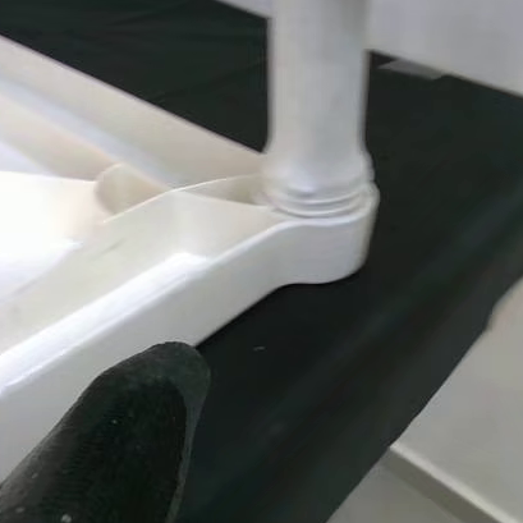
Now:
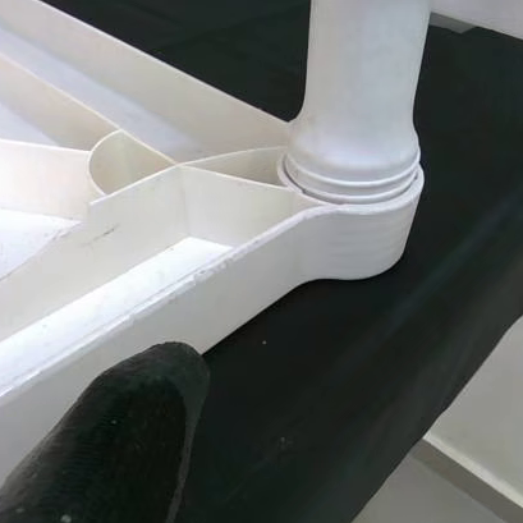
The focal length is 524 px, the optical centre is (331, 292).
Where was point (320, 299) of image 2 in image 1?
[289, 300]
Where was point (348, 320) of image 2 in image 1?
[312, 318]
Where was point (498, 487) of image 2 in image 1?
[470, 502]
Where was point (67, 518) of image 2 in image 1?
on the gripper
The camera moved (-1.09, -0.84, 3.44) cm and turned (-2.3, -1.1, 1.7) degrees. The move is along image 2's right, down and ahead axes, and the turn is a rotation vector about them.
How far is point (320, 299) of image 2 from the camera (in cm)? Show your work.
In image 1: (289, 300)
Lens distortion: small
Corrected for the turn = (289, 300) rotated by (2.3, 1.1, -1.7) degrees = (299, 280)
Parallax in x = 299 − 320 = -21 px
Pixels from centre = 299 − 331 = -32 px
Depth = (focal length × move right − pixels from centre × move ahead) / parallax = (524 × (-1.09) − (-32) × 3.44) / (-21) = (-571.16 − (-110.08)) / (-21) = -461.08 / (-21) = 22.0 cm
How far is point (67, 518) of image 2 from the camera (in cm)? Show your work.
In image 1: it moves with the camera, so can't triangulate
Estimated depth ≈ 5.7 cm
